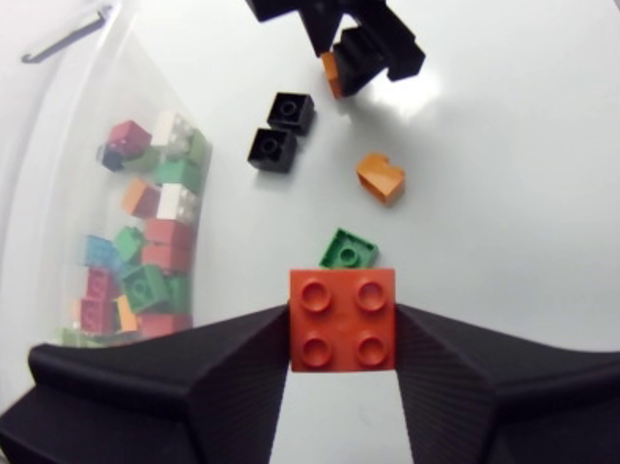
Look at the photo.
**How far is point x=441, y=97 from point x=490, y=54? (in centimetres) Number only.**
7.6

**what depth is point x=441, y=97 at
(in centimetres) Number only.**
28.0

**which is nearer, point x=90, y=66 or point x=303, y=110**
point x=90, y=66

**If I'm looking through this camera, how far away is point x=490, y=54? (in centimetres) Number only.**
27.6

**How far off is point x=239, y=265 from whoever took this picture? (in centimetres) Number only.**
29.4

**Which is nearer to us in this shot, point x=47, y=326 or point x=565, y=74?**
point x=47, y=326

